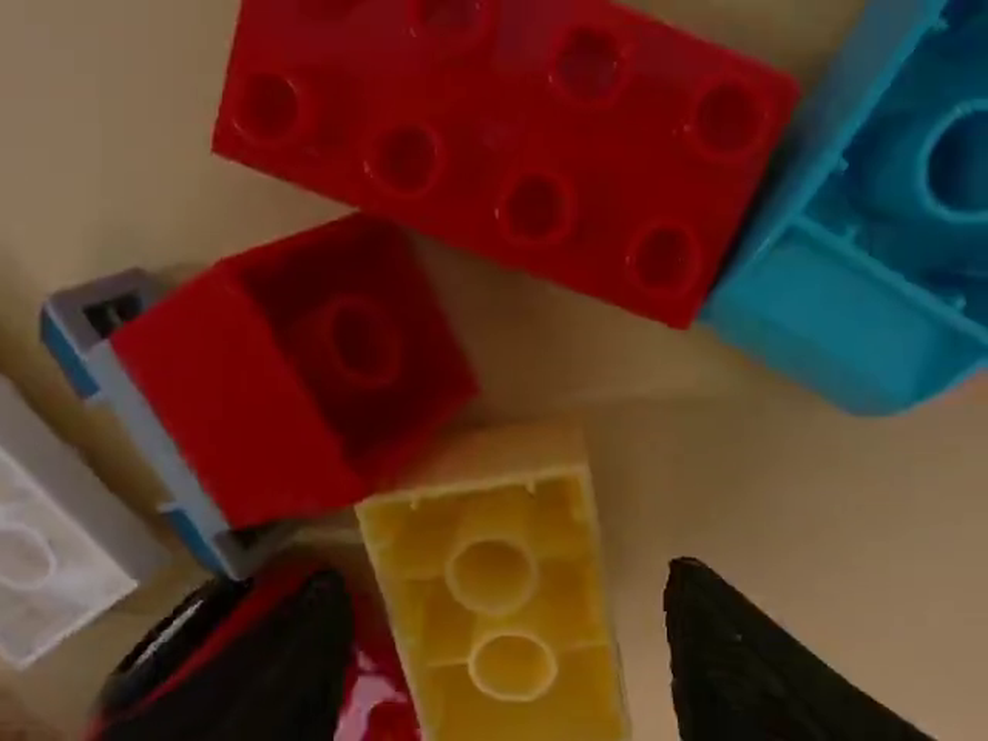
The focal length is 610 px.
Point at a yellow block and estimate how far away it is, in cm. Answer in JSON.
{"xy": [497, 593], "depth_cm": 8.7}
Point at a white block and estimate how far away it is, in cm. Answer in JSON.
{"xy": [54, 533], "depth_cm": 10.2}
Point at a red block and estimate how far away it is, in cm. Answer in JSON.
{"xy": [510, 130], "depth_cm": 7.3}
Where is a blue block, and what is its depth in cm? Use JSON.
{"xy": [880, 263], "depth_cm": 7.9}
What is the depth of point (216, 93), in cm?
9.4
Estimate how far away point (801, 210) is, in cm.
7.7
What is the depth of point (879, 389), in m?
0.08
